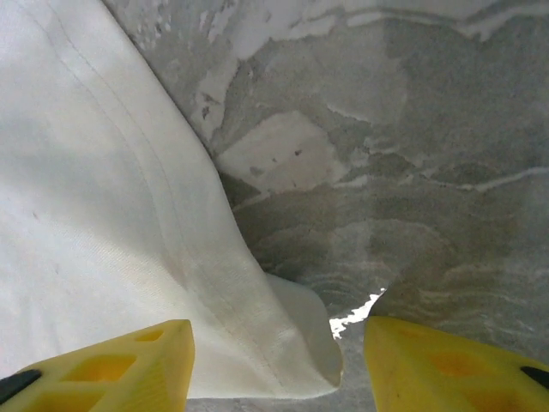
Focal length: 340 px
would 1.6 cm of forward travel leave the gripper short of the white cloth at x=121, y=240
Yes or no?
Yes.

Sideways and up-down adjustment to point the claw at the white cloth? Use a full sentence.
The offset is 5.6 cm to the left and 1.0 cm up.

